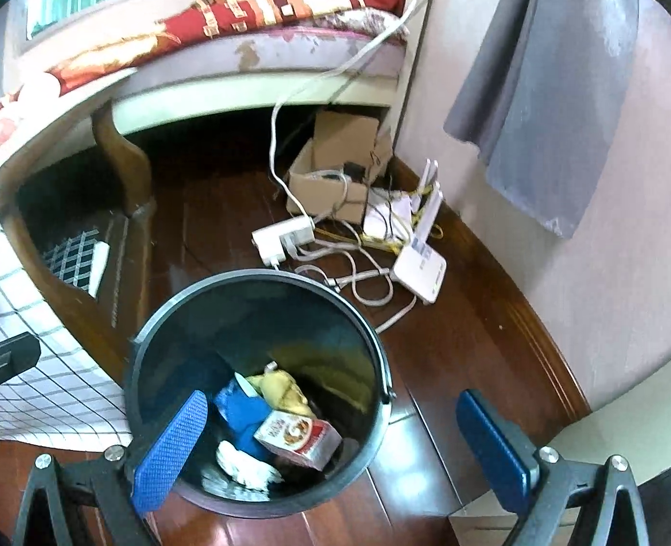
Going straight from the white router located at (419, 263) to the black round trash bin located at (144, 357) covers 56 cm.
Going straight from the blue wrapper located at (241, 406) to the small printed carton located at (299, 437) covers 10 cm.
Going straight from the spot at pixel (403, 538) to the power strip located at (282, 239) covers 62 cm.
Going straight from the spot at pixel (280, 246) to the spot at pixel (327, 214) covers 18 cm.
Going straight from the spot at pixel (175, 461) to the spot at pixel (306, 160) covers 89 cm.
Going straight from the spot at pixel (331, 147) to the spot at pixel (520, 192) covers 64 cm.
